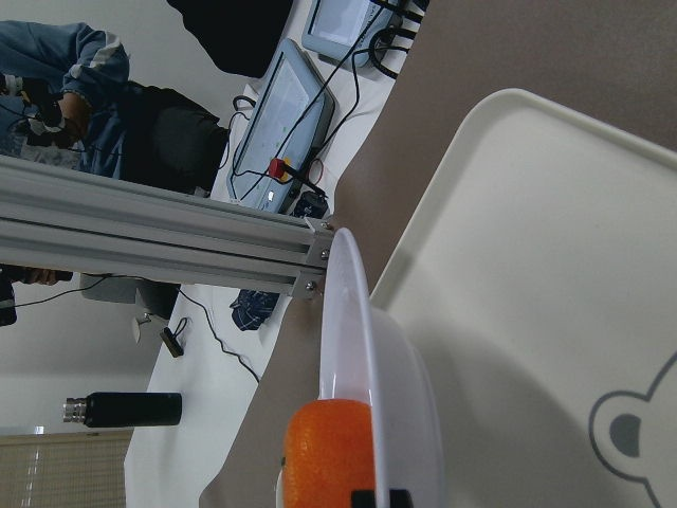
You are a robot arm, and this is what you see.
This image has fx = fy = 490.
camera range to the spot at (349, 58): 637 mm
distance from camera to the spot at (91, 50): 1420 mm
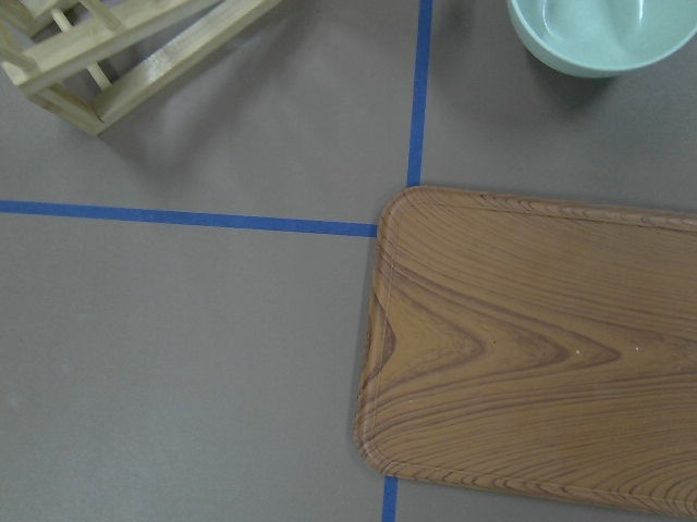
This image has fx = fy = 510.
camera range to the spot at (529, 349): 366 mm
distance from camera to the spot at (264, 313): 389 mm
